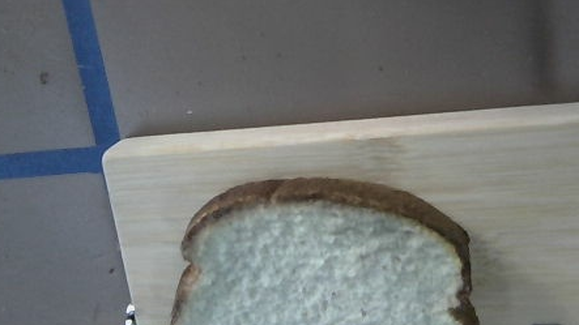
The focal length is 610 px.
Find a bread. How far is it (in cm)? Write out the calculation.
Position in the image: (324, 319)
Opposite edges: (174, 307), (472, 307)
Size in the image = 472 - 174 = 298 px
Real size ≈ 9.5 cm
Depth = focal length × real size / size in the image = 610 × 9.5 / 298 = 19.4 cm
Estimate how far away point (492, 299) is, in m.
0.20
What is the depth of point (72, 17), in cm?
20.8
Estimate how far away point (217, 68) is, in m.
0.20
